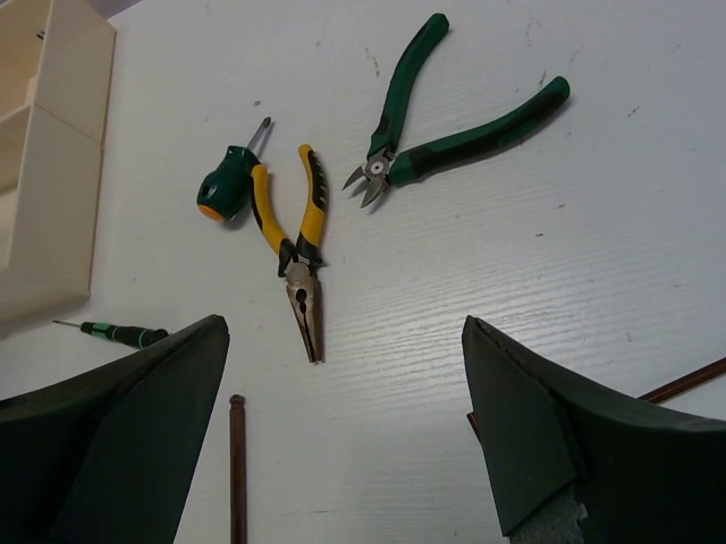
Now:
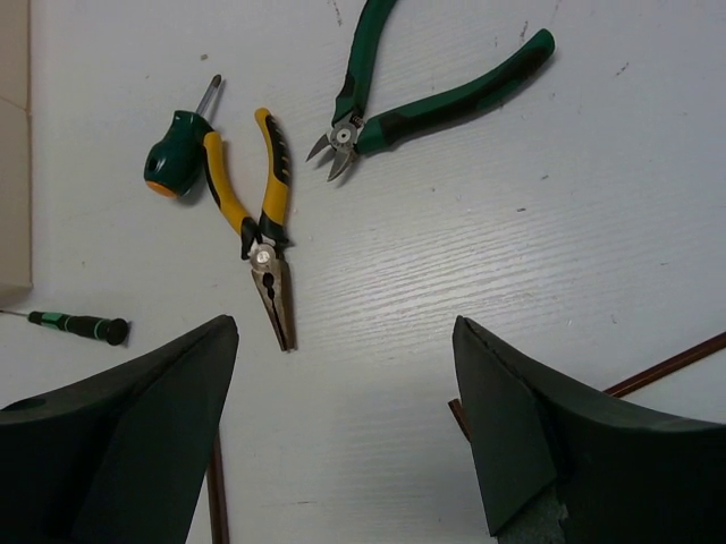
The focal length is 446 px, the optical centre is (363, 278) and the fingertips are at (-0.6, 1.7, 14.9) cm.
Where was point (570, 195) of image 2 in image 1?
[585, 222]
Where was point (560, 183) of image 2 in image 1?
[576, 211]
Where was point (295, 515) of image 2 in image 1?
[313, 524]
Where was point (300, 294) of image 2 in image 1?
[330, 310]
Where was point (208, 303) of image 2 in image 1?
[243, 316]
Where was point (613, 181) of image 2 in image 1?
[625, 210]
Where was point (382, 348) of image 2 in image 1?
[405, 362]
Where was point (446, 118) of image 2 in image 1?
[470, 153]
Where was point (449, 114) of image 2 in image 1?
[473, 150]
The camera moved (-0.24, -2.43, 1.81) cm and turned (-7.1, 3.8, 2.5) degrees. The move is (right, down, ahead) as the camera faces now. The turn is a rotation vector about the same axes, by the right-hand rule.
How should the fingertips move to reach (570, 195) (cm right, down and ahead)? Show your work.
In image 1: (585, 222)
Lens distortion: small
Corrected for the turn = (585, 222) rotated by (7.1, -3.8, -2.5) degrees = (550, 158)
Disparity in y = 158 − 195 = -37 px
Pixels from centre = 158 − 278 = -120 px
Depth = (focal length × move down − pixels from centre × move ahead) / disparity = (446 × (-2.43) − (-120) × 1.81) / (-37) = (-1083.78 − (-217.2)) / (-37) = -866.58 / (-37) = 23.4 cm
Right of the camera = (x − centre x) × depth / focal length = (570 − 363) × 23.4 / 446 = 10.9 cm
Down from the camera = (y − centre y) × depth / focal length = (195 − 278) × 23.4 / 446 = -4.4 cm
From the fingertips = (right, down, depth) − fingertips = (10.9, -4.4, 23.4) − (-0.6, 1.7, 14.9) = (11.5, -6.1, 8.5) cm
Between the fingers? no
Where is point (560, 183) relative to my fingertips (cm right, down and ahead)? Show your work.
In image 1: (576, 211)
Lens distortion: small
Corrected for the turn = (576, 211) rotated by (7.1, -3.8, -2.5) degrees = (542, 147)
Disparity in y = 147 − 183 = -36 px
Pixels from centre = 147 − 278 = -131 px
Depth = (focal length × move down − pixels from centre × move ahead) / disparity = (446 × (-2.43) − (-131) × 1.81) / (-36) = (-1083.78 − (-237.11)) / (-36) = -846.67 / (-36) = 23.5 cm
Right of the camera ≈ 10.5 cm
Down from the camera ≈ -5.1 cm
From the fingertips = (right, down, depth) − fingertips = (10.5, -5.1, 23.5) − (-0.6, 1.7, 14.9) = (11.1, -6.8, 8.6) cm
Between the fingers? no
